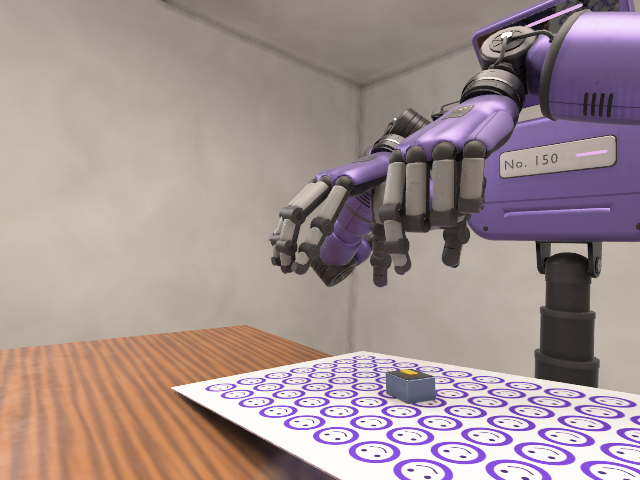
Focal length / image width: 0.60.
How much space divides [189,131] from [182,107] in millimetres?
150

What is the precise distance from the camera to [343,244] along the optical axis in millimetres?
982

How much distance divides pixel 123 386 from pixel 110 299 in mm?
1731

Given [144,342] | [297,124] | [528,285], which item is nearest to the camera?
[144,342]

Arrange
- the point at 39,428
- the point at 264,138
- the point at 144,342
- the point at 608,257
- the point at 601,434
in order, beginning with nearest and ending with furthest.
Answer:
the point at 601,434, the point at 39,428, the point at 144,342, the point at 608,257, the point at 264,138

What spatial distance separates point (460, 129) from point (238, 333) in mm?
867

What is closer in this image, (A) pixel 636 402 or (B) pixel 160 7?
(A) pixel 636 402

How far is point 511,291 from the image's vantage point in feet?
7.822

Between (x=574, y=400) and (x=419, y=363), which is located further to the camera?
(x=419, y=363)

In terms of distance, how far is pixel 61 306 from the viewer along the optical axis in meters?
2.042

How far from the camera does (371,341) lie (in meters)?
3.232

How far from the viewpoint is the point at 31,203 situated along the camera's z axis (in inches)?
77.02

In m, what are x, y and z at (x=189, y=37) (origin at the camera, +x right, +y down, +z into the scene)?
(-0.830, -1.287, 2.467)

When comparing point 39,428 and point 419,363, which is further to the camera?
point 419,363

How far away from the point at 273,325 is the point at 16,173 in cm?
179.5

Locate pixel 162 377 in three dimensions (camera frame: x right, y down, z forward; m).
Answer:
(-0.298, 0.260, 0.734)

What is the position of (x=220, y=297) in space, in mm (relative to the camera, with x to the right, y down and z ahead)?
(-672, 388, 2621)

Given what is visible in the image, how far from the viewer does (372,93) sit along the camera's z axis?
3.366m

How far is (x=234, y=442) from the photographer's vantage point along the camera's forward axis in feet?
1.651

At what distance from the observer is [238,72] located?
269.1 centimetres

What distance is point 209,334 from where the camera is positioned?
110.2 centimetres

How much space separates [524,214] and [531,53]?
1.880 ft

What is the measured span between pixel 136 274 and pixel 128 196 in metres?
0.457
